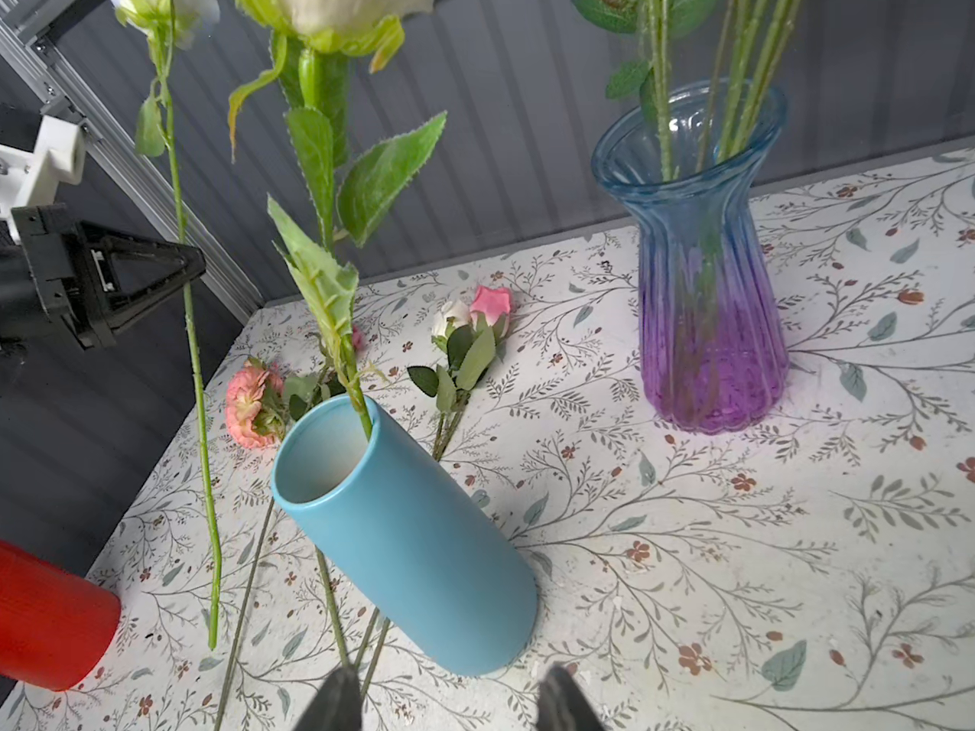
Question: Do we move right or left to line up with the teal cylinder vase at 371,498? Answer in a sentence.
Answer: With respect to the fingers, the teal cylinder vase at 371,498 is located on the left.

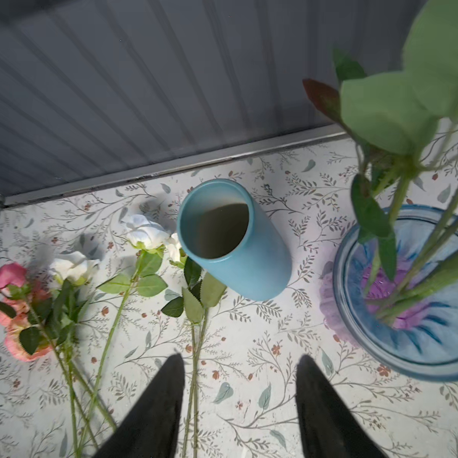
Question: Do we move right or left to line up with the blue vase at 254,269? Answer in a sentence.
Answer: With respect to the fingers, the blue vase at 254,269 is located on the right.

